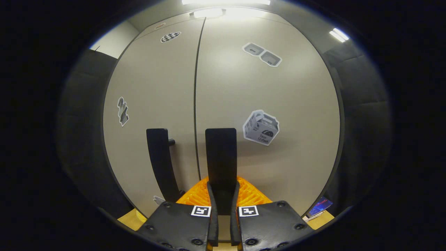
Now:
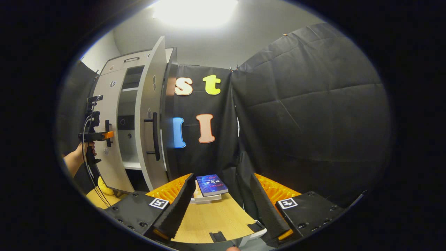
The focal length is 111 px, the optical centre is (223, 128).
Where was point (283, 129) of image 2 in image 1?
out of view
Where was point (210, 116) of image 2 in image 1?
hidden
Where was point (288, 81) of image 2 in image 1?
out of view
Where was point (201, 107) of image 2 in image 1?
hidden
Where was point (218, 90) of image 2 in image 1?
hidden
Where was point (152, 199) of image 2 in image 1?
on the gripper
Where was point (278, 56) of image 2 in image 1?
out of view
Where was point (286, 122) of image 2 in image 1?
out of view
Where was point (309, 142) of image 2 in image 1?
out of view
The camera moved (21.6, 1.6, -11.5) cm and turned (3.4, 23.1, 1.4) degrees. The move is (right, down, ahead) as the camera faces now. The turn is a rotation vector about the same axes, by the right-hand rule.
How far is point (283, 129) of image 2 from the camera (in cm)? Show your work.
In image 1: out of view, so can't triangulate
Depth by eye ≈ 31.3 cm
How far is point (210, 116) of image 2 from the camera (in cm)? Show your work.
In image 1: hidden, so can't triangulate
Depth by eye ≈ 54.8 cm
